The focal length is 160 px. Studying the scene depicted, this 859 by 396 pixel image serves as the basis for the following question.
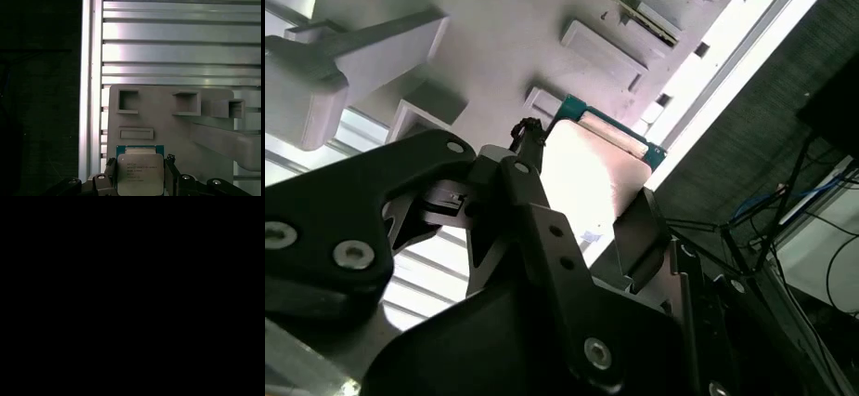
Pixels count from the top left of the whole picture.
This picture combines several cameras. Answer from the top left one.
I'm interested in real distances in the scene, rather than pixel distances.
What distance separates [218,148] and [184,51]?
173 mm

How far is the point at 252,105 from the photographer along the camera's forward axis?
0.945 feet

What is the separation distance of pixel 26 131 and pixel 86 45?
3.504 ft

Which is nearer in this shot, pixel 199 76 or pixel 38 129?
pixel 199 76

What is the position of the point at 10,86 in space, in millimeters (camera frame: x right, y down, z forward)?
(-829, -90, 1107)

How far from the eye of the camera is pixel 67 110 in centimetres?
109.9

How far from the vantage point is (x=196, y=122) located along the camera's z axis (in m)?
0.28

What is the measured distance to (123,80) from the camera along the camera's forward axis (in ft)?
0.94

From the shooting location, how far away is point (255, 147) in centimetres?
13.8

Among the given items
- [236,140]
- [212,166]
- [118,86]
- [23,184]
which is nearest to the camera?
[236,140]

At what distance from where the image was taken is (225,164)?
0.28m

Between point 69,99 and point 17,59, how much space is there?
17.20 inches

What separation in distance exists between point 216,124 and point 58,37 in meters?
1.17

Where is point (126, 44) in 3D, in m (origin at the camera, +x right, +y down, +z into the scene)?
(-0.007, -0.099, 0.289)

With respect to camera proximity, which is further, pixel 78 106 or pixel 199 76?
pixel 78 106

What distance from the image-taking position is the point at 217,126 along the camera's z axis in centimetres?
28.0

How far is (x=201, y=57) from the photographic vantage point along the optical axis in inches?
11.38

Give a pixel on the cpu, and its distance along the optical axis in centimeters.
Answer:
[140,174], 14.7 centimeters
